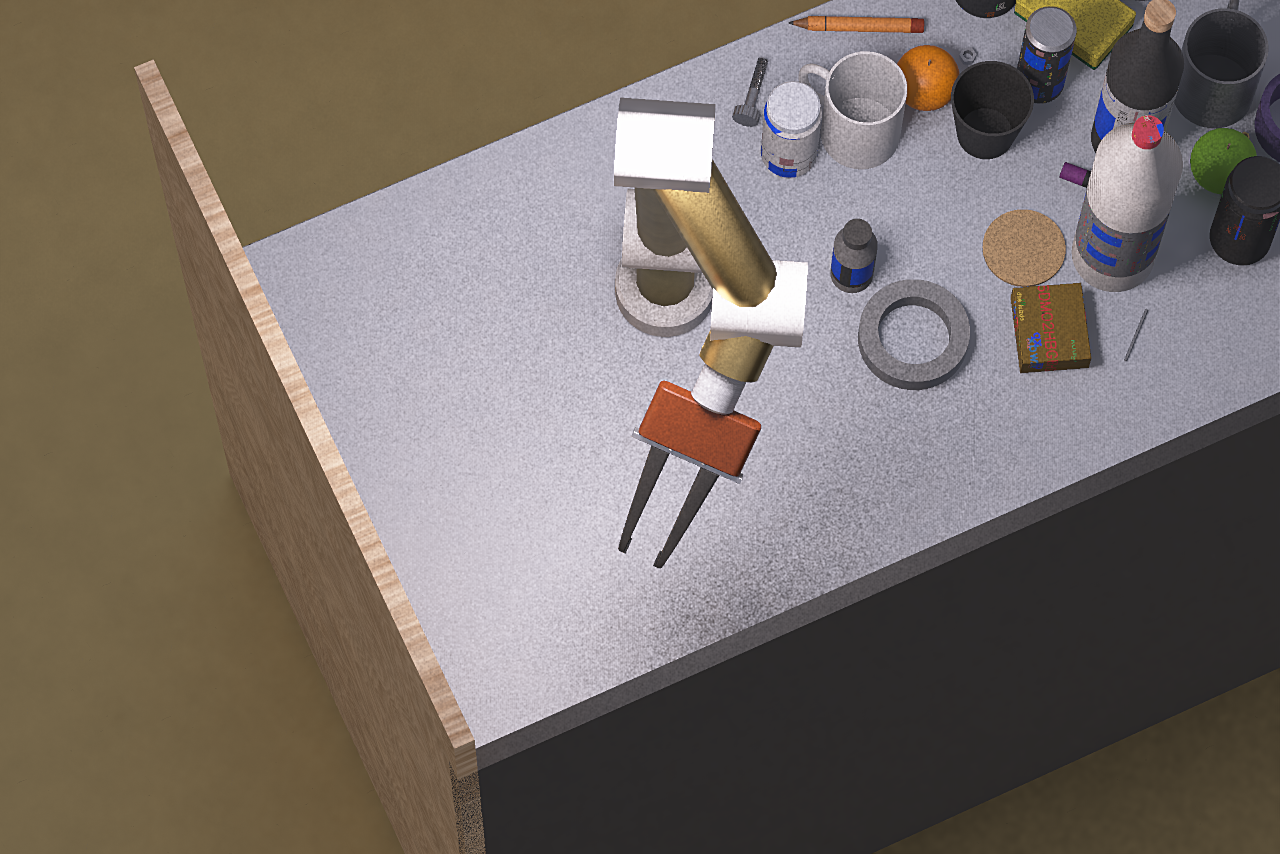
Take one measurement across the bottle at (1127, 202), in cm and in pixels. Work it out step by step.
Physical span ≈ 8.6 cm
Opposite edges: (1086, 190), (1168, 215)
Span in pixels = √((1168 − 1086)² + (215 − 190)²) = 86 px
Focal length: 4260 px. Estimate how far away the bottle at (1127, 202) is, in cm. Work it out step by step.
Depth = focal length × physical span ÷ span in pixels = 4260 × 8.6 ÷ 86 = 426.0 cm
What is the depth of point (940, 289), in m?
4.45
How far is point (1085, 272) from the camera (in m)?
4.47
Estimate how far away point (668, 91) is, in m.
4.56
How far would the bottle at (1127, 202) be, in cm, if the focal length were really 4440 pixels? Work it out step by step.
Depth = focal length × physical span ÷ span in pixels = 4440 × 8.6 ÷ 86 = 444.0 cm
